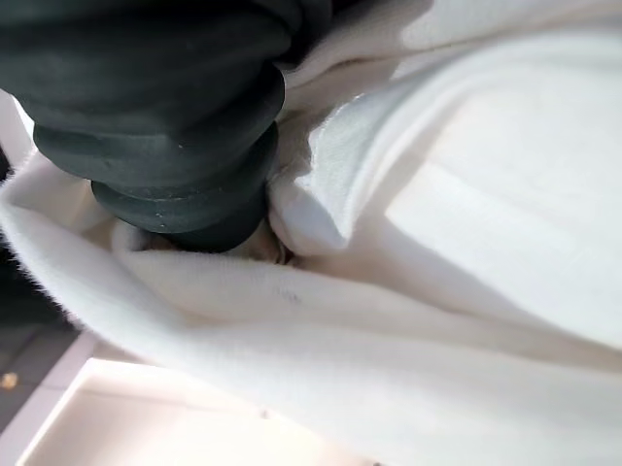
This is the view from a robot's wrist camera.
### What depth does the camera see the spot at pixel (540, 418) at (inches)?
approximately 2.4 in

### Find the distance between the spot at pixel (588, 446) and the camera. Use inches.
approximately 2.4 in

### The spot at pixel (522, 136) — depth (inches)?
approximately 2.7 in

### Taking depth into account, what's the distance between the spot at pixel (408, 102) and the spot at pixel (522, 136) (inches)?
approximately 1.1 in

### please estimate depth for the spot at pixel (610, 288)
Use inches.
approximately 2.7 in

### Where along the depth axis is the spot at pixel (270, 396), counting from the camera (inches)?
approximately 2.5 in

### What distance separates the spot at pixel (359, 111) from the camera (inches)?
approximately 2.7 in

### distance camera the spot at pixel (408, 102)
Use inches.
approximately 2.6 in

